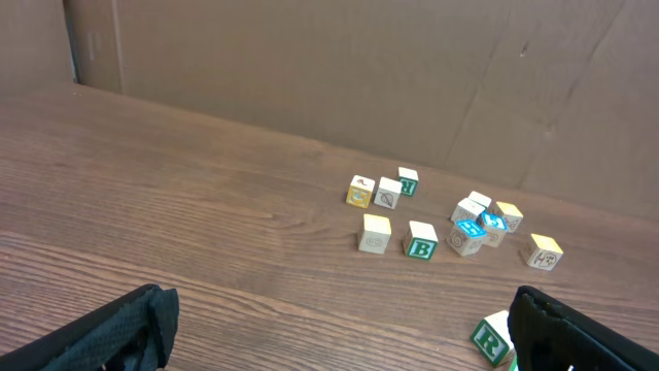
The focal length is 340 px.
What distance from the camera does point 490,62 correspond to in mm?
540

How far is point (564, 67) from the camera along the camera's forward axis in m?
0.528

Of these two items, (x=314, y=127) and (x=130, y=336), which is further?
(x=314, y=127)

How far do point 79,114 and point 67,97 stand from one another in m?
0.082

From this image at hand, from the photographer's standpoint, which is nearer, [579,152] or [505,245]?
[505,245]

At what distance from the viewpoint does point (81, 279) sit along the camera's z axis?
0.277 m

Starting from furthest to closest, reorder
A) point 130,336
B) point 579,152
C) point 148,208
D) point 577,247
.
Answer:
point 579,152, point 577,247, point 148,208, point 130,336

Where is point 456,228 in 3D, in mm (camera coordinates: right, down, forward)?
(157, 51, 419)

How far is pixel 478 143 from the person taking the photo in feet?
1.998

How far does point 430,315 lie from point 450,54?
419mm

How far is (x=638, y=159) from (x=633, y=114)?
88 millimetres

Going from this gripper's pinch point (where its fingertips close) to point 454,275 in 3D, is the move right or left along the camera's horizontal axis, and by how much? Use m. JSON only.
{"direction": "right", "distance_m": 0.142}

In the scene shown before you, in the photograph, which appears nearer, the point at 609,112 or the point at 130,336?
the point at 130,336

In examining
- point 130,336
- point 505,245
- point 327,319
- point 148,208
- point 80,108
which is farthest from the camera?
point 80,108

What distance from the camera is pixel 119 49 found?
65.0 centimetres

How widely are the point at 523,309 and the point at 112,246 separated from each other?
1.129 feet

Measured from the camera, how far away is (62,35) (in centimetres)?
64.7

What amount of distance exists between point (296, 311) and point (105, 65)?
670mm

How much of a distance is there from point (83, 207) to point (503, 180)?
2.154 feet

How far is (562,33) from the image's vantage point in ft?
1.660

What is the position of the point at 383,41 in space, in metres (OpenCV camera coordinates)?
(0.087, -0.241, 0.553)

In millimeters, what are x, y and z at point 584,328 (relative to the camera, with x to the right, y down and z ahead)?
(52, 29, 68)

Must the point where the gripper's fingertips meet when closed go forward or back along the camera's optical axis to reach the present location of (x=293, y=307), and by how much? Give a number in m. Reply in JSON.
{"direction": "forward", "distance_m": 0.204}

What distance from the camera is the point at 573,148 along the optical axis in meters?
0.587

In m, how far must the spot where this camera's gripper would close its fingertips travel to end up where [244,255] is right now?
0.264

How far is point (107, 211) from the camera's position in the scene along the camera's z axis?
1.156 feet

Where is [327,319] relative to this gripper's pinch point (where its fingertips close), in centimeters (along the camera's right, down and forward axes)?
(-0.2, 8.4, 20.0)
